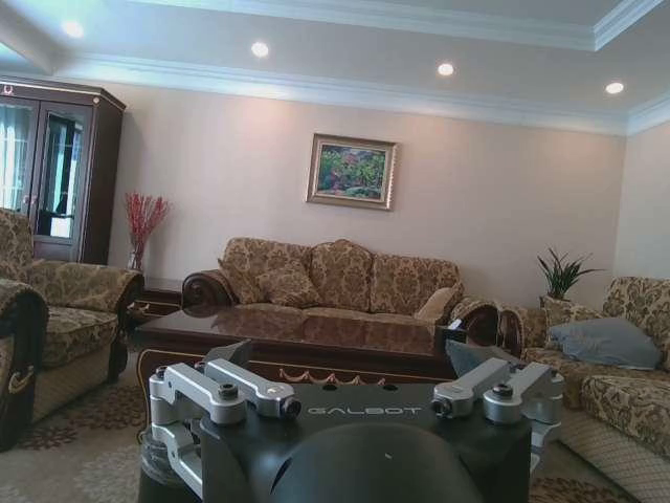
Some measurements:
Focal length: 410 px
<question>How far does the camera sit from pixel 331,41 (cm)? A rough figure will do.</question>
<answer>315</answer>
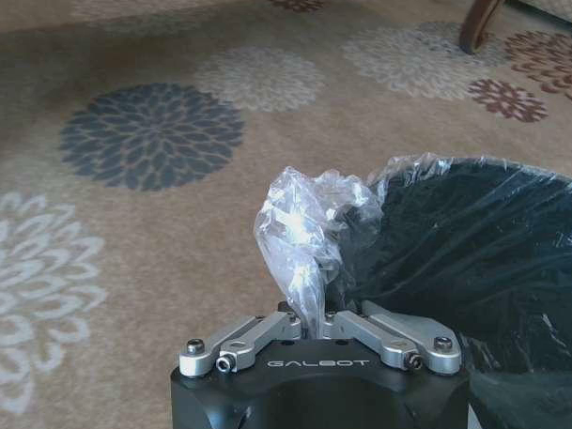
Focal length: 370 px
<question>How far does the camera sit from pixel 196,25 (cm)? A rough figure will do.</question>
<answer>115</answer>
